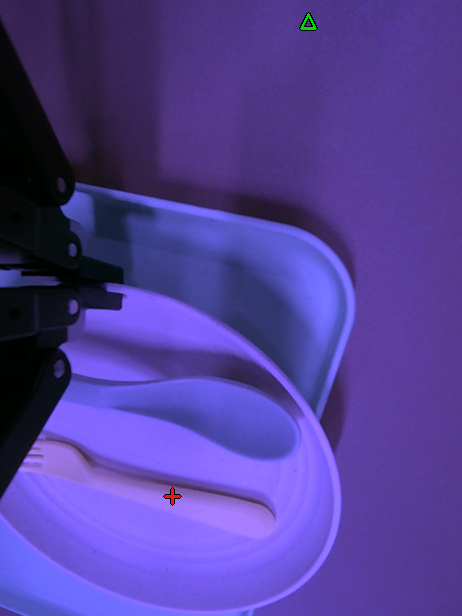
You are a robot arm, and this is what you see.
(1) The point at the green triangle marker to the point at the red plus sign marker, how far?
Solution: 204 mm
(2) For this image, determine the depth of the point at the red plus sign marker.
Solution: 183 mm
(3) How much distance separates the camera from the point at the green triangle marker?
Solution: 122 mm
